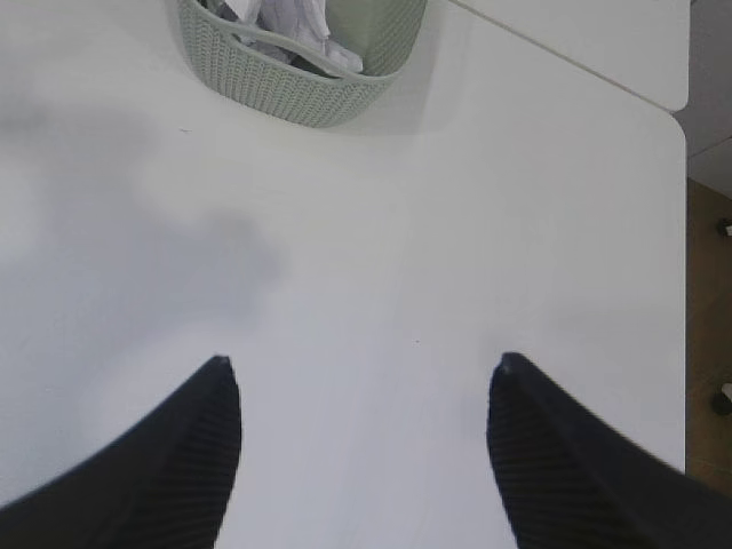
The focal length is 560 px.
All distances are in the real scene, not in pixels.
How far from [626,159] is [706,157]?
134.1 cm

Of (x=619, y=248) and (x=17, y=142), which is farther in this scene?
(x=619, y=248)

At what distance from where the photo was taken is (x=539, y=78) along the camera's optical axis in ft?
1.72

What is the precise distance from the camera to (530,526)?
0.10 m

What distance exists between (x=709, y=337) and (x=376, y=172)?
1.57m

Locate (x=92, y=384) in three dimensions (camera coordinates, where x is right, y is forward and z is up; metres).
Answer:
(-0.156, 0.321, -0.075)

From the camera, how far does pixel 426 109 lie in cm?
46.7

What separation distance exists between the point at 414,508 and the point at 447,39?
0.38 meters

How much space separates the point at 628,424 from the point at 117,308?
0.38m

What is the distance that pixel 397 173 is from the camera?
0.44 meters

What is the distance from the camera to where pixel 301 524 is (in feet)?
1.10

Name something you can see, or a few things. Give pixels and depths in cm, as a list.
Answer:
- woven basket (300, 92): 36.5 cm

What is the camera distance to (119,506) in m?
0.07

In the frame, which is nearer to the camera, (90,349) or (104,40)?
(90,349)

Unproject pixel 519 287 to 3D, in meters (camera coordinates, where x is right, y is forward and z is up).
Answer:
(0.120, 0.444, -0.028)

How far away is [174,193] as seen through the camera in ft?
1.22

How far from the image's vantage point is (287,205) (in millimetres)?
397

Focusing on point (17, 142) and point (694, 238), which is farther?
point (694, 238)
